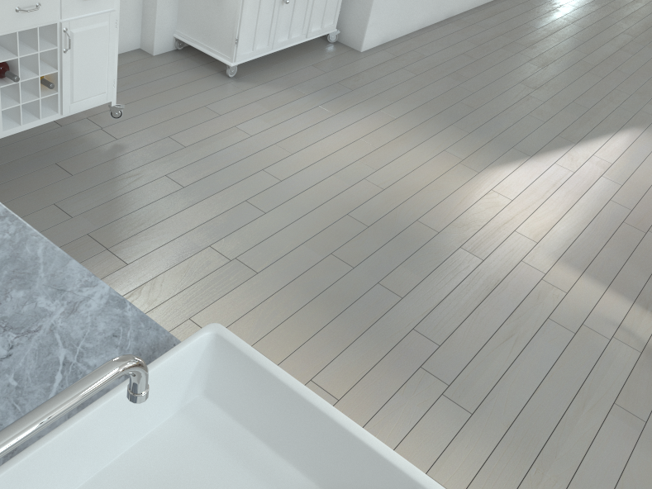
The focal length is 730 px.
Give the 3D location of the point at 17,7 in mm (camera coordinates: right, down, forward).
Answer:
(-1245, -956, 2874)

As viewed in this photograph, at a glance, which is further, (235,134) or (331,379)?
(235,134)

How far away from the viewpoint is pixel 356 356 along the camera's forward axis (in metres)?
2.88

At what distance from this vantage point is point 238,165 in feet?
12.4

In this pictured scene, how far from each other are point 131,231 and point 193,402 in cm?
188

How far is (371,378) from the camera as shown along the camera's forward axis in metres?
2.81

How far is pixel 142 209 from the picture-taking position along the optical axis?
334 centimetres

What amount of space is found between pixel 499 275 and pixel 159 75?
7.77 ft

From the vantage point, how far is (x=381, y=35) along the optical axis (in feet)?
17.9

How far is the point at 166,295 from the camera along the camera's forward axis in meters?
2.93

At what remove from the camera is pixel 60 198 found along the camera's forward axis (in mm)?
3277

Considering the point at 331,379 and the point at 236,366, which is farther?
the point at 331,379

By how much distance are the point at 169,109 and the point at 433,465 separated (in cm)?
251

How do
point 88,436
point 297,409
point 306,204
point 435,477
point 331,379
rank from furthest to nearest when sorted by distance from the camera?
point 306,204
point 331,379
point 435,477
point 297,409
point 88,436

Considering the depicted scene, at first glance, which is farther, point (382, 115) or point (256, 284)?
point (382, 115)

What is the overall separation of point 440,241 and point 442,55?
244 cm

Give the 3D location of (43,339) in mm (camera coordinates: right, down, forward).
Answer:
(-539, 182, 1384)

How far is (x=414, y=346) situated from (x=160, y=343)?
1.71 metres

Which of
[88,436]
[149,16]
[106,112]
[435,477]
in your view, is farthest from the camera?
[149,16]

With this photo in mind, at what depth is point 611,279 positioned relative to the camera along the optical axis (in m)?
3.65

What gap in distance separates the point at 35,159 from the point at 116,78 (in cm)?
56

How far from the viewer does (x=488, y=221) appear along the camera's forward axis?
386 centimetres

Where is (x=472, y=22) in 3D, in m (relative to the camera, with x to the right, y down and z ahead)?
(1.26, -1.92, 6.32)
